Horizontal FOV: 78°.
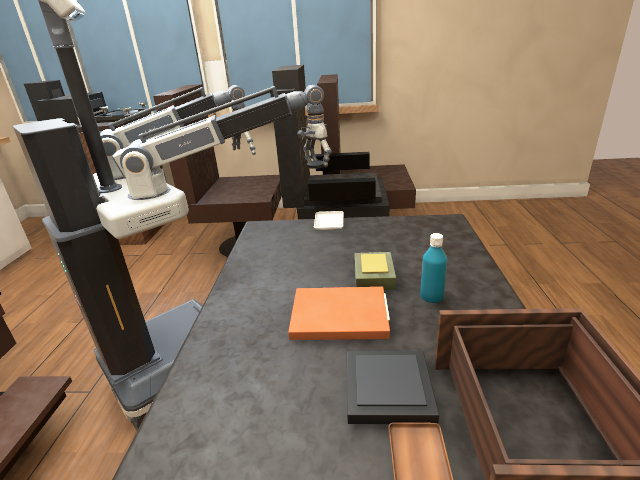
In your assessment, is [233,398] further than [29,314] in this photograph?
No

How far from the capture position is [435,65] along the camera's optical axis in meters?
3.306

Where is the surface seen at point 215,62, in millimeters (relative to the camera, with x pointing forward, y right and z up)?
(3369, -888, 1508)

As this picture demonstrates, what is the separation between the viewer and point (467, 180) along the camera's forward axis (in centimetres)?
374.3

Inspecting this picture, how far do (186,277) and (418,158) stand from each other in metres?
2.287

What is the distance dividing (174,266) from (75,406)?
1276 millimetres

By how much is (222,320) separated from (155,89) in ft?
9.962

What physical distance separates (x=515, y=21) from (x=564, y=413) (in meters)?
3.299

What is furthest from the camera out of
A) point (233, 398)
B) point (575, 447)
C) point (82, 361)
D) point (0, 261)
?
point (0, 261)

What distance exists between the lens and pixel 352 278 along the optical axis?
1278mm

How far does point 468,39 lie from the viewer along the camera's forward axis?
320.6cm

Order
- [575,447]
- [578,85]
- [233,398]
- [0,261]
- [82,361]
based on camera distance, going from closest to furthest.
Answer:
[575,447]
[233,398]
[82,361]
[0,261]
[578,85]

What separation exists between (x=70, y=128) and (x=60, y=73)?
281.5 cm

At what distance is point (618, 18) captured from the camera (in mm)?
3085

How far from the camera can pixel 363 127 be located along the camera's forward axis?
3.570m

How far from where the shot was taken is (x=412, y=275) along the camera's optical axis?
127.1 cm

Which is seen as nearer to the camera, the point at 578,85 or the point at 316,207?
the point at 316,207

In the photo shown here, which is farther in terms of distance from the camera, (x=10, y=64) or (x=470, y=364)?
(x=10, y=64)

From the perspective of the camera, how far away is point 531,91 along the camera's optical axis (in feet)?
11.018

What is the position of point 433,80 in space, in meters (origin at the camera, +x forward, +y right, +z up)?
(3.360, 0.962, 1.352)

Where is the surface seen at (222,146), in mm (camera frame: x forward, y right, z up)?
(3719, -915, 877)

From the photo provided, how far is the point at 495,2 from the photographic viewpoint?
10.105ft

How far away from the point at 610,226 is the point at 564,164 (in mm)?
762
